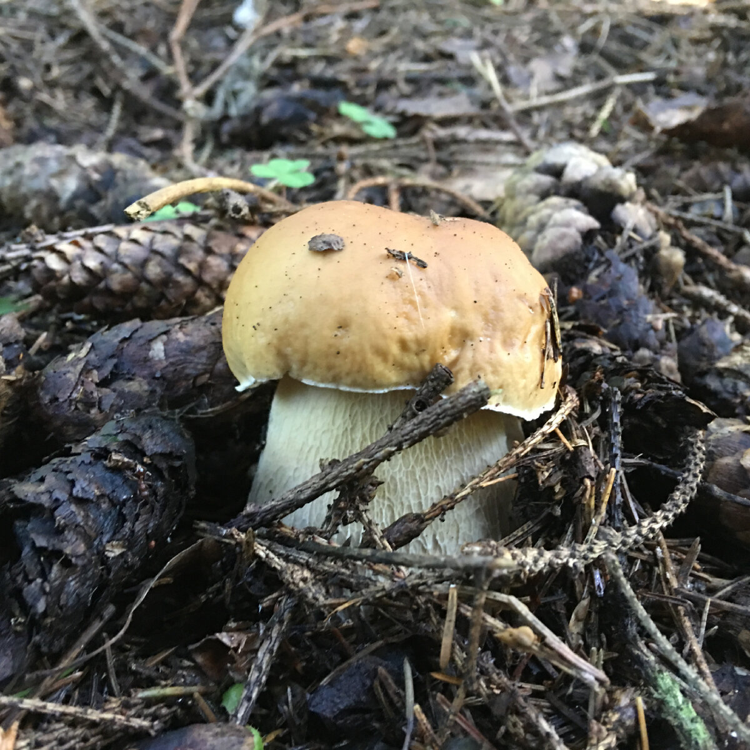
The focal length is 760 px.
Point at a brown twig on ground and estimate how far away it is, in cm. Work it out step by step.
Pixel: (537, 554)
Endpoints: (303, 548), (690, 500)
Size in pixels = √((690 - 303)² + (548 - 500)²) = 390 px
True size ≈ 8.6 cm
Distance from the camera = focal length × true size / size in pixels = 760 × 8.6 / 390 = 16.8 cm
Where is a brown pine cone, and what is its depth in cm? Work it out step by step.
Pixel: (141, 270)
Endpoints: (30, 279), (242, 256)
Size in pixels = √((242 - 30)² + (279 - 256)²) = 213 px
True size ≈ 7.0 cm
Distance from the camera = focal length × true size / size in pixels = 760 × 7.0 / 213 = 25.0 cm
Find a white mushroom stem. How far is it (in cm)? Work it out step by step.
Pixel: (401, 476)
Endpoints: (269, 434), (511, 492)
Size in pixels = √((511 - 269)² + (492 - 434)²) = 249 px
True size ≈ 6.8 cm
Distance from the camera = focal length × true size / size in pixels = 760 × 6.8 / 249 = 20.8 cm
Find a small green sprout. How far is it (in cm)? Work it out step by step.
Pixel: (285, 172)
Endpoints: (250, 168), (314, 175)
Size in pixels = √((314 - 250)² + (175 - 168)²) = 64 px
True size ≈ 2.7 cm
Distance from the camera = focal length × true size / size in pixels = 760 × 2.7 / 64 = 32.1 cm
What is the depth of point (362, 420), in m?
0.202
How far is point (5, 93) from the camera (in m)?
0.398
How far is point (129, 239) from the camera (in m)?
0.252
